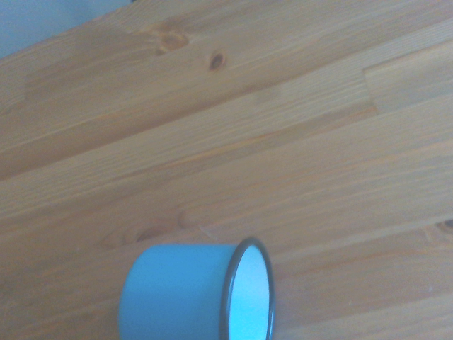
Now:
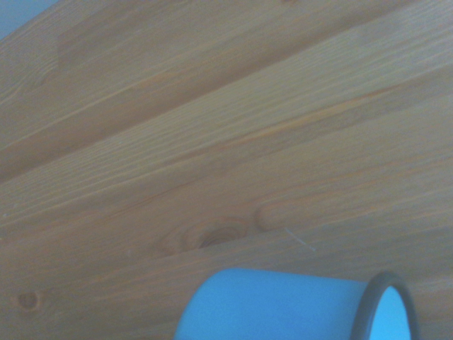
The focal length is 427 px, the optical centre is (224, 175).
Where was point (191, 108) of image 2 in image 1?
[135, 139]
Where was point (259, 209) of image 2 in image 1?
[182, 212]
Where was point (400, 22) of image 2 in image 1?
[279, 92]
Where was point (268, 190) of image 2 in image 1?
[189, 199]
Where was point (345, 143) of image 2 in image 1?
[241, 168]
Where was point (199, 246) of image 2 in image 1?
[136, 240]
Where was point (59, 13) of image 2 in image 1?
[27, 58]
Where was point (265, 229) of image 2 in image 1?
[185, 226]
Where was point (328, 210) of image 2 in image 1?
[228, 212]
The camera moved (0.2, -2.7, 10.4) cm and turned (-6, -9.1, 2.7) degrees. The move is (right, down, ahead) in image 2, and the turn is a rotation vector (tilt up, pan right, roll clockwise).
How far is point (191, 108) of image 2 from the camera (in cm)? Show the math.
Match in image 1: (135, 139)
Lens distortion: small
Corrected for the turn = (135, 139) rotated by (6, 9.1, -2.7) degrees = (201, 97)
Disparity in y = 97 - 108 = -11 px
Pixels from centre = 97 - 175 = -78 px
Depth = (focal length × move down - pixels from centre × move ahead) / disparity = (427 × (-2.7) - (-78) × 10.4) / (-11) = (-1152.9 - (-811.2)) / (-11) = -341.7 / (-11) = 31.1 cm
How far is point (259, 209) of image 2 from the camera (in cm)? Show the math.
Match in image 1: (182, 212)
Lens distortion: small
Corrected for the turn = (182, 212) rotated by (6, 9.1, -2.7) degrees = (251, 167)
Disparity in y = 167 - 209 = -42 px
Pixels from centre = 167 - 175 = -8 px
Depth = (focal length × move down - pixels from centre × move ahead) / disparity = (427 × (-2.7) - (-8) × 10.4) / (-42) = (-1152.9 - (-83.2)) / (-42) = -1069.7 / (-42) = 25.5 cm
